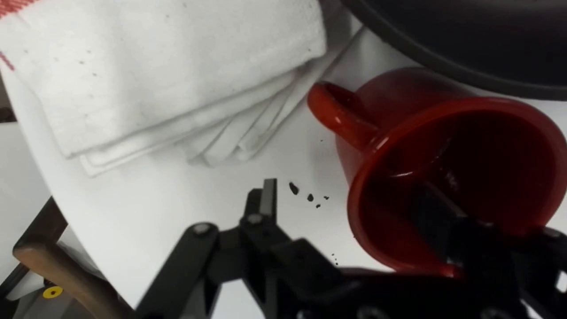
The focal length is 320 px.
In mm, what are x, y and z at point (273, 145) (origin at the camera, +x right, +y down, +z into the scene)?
(-7, -9, 219)

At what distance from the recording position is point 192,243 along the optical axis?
0.345 ft

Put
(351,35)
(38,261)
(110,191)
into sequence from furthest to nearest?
(38,261) > (110,191) > (351,35)

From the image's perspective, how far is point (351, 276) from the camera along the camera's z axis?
88 millimetres

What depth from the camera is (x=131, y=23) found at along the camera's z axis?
0.145 m

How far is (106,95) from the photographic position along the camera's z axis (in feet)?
0.514

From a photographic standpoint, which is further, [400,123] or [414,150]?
[414,150]

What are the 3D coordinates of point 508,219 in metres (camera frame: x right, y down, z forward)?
(0.110, 0.030, 0.159)

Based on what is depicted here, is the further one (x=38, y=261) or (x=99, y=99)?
(x=38, y=261)

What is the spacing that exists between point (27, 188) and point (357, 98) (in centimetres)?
70.5

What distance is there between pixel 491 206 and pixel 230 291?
0.220m

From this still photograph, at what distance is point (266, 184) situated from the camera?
0.154 m

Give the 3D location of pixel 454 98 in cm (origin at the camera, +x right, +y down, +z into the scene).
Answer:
(6.6, -2.4, 12.6)

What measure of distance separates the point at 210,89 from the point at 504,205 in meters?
0.156

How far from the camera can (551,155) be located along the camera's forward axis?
131mm

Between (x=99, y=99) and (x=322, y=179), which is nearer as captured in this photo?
(x=99, y=99)

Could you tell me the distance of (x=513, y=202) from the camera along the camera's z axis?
0.158 m

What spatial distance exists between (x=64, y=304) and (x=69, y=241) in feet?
2.378

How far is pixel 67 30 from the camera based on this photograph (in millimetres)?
148

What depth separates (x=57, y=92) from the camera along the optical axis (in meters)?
0.156

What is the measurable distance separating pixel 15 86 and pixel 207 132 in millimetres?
128

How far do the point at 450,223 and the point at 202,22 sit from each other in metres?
0.133

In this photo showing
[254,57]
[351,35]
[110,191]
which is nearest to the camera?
[254,57]
